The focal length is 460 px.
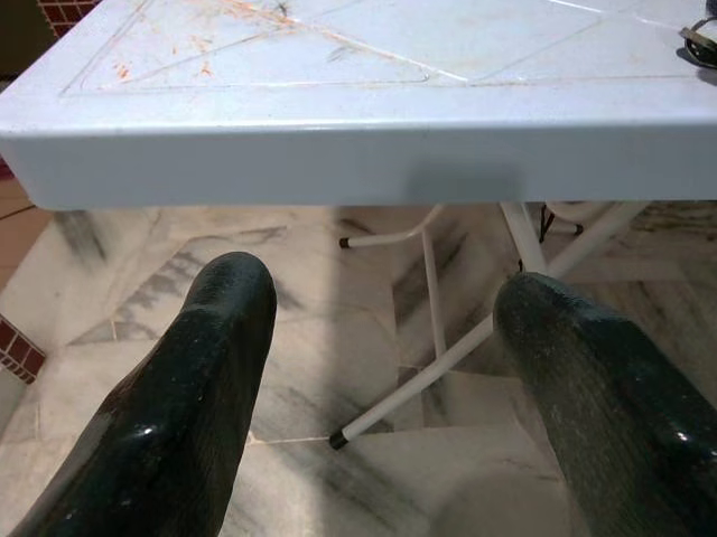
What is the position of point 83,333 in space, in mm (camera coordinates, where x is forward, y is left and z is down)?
(960, 594, 138)

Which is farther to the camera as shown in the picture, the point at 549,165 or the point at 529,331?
the point at 549,165

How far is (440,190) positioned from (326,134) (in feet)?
0.179

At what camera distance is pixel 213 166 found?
0.630 feet

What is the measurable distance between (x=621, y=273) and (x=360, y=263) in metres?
0.590

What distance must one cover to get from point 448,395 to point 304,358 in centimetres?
29.0

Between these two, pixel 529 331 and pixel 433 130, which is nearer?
pixel 529 331

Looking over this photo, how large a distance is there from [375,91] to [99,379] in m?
0.926

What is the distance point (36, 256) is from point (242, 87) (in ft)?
3.836

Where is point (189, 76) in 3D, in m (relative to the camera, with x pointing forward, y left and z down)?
(0.210, 0.080, -0.090)

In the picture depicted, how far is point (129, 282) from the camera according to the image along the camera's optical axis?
3.427 feet

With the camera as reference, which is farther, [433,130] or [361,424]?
[361,424]

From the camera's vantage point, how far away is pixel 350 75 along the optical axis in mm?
204

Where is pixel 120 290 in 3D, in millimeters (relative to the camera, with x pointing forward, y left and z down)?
(1031, 552, 49)

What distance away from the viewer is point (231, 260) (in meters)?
0.134

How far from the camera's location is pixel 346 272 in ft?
3.411

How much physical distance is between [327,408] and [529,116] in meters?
0.755

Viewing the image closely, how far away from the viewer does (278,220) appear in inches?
45.61

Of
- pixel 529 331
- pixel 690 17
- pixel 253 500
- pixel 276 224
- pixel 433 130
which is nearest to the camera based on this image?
pixel 529 331

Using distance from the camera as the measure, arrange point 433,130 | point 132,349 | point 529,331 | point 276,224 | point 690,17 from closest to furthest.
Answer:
point 529,331
point 433,130
point 690,17
point 132,349
point 276,224

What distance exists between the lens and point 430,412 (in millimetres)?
839

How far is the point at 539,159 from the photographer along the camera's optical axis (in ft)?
0.611

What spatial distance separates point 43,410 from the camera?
86.1cm
